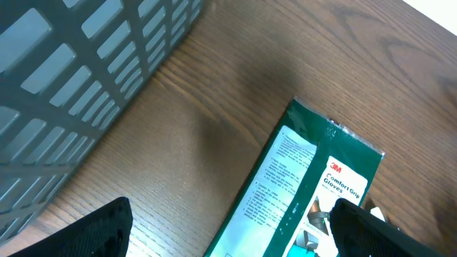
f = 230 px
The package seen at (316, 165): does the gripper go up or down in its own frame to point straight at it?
down
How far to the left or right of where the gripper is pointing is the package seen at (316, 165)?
right: 10.6 cm
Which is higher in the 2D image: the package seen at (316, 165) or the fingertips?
the package seen at (316, 165)
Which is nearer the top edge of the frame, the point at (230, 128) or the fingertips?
the point at (230, 128)
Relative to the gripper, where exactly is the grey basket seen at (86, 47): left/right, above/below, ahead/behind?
left: 7.3 cm, up: 5.8 cm and forward: 5.4 cm
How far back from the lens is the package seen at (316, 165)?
28.1 cm
